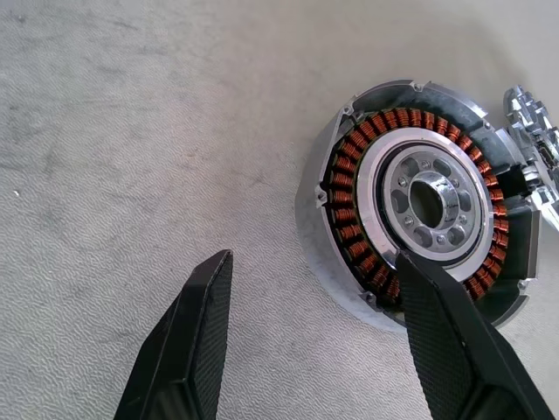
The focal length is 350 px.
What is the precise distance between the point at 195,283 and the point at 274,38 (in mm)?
114

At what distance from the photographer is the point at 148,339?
7.0 centimetres

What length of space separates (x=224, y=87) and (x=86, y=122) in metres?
0.05

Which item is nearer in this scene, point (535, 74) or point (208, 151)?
point (208, 151)

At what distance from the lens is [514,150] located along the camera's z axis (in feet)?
0.46

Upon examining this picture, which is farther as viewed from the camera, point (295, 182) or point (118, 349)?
point (295, 182)

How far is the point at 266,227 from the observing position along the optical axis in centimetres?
12.4

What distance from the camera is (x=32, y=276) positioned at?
0.10m

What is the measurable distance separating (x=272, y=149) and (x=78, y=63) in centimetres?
7.4

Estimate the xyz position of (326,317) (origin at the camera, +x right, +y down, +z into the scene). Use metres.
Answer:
(0.018, 0.038, 0.122)

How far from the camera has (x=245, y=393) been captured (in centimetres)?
10.6

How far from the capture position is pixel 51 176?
0.345 feet

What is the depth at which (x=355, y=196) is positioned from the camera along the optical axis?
0.11 m

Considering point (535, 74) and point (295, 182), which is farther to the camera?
point (535, 74)

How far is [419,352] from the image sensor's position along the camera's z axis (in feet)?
0.27

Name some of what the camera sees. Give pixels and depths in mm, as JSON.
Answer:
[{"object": "squat silver motor housing", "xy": [417, 202], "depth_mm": 131}]

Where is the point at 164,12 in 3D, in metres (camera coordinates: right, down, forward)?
(-0.044, -0.077, 0.136)
